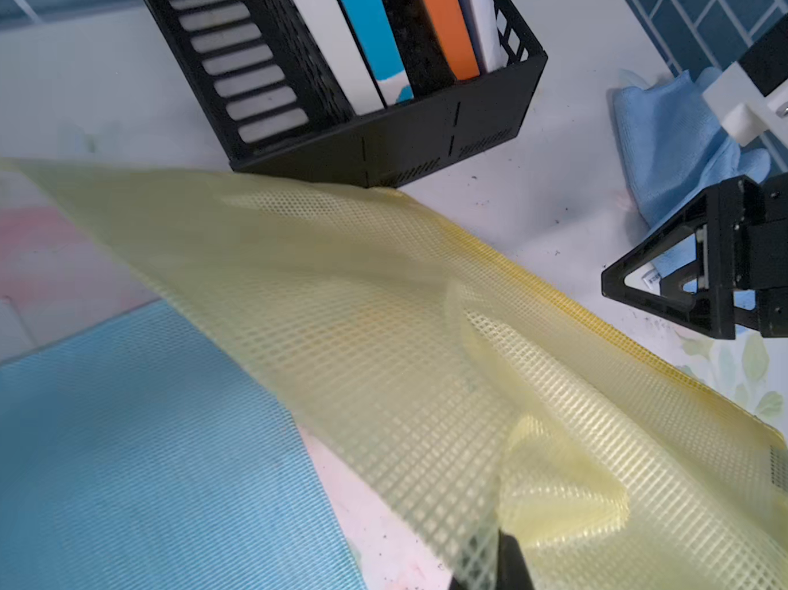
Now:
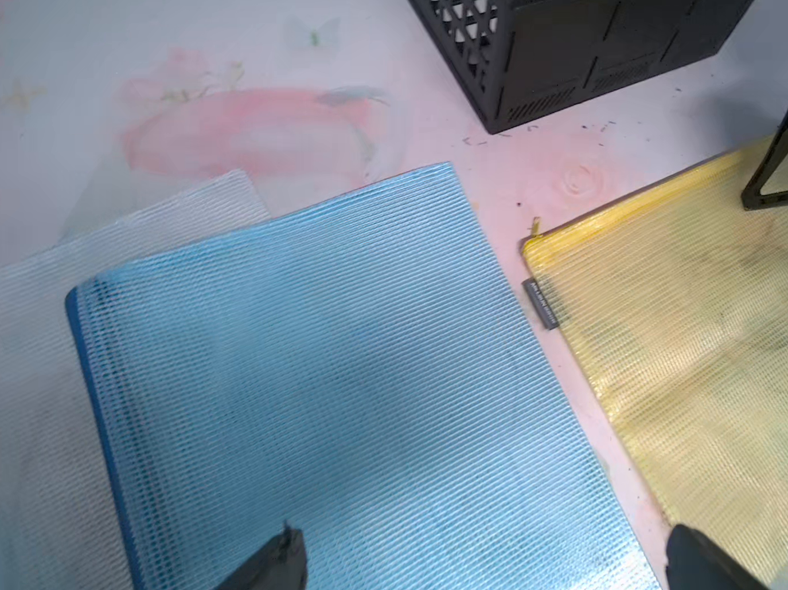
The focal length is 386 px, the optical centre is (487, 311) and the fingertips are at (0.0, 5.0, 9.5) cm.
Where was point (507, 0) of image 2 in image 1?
[226, 160]
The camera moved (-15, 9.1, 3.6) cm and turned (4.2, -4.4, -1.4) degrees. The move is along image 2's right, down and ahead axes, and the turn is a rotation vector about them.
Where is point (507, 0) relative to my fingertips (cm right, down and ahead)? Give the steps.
In image 1: (226, 160)
Lens distortion: small
With the camera's turn undone = (226, 160) rotated by (-4.2, 4.4, 1.4) degrees = (276, 192)
Disparity in x = 276 - 507 = -231 px
Pixels from centre = 276 - 487 = -211 px
Depth = (focal length * move right - pixels from centre * move ahead) / disparity = (386 * (-15) - (-211) * 3.6) / (-231) = (-5790 - (-759.6)) / (-231) = -5030.4 / (-231) = 21.8 cm
Right of the camera ~ 1.1 cm
Down from the camera ~ -16.5 cm
From the fingertips = (right, down, depth) - fingertips = (1.1, -16.5, 21.8) - (0.0, 5.0, 9.5) = (1.1, -21.5, 12.3) cm
Between the fingers? no
